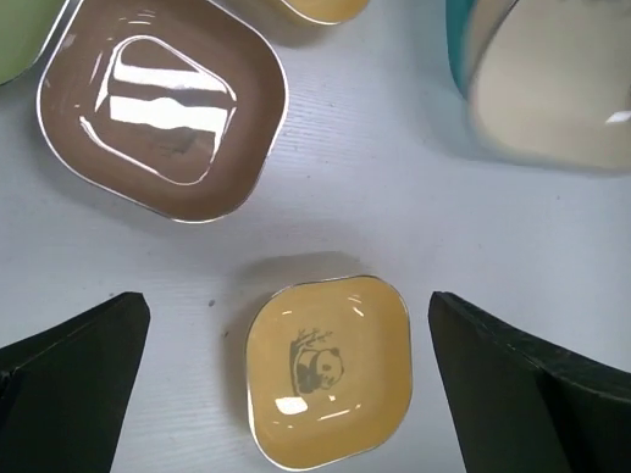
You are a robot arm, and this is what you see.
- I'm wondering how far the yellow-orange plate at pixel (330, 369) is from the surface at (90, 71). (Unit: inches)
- 11.2 inches
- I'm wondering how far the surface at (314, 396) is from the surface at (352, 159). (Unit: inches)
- 7.9 inches
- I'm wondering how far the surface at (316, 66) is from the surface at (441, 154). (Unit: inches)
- 5.7 inches
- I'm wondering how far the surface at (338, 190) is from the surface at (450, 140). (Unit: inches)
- 5.2 inches
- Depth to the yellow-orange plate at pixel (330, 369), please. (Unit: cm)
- 39.7 centimetres
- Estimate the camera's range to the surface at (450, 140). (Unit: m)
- 0.455 metres
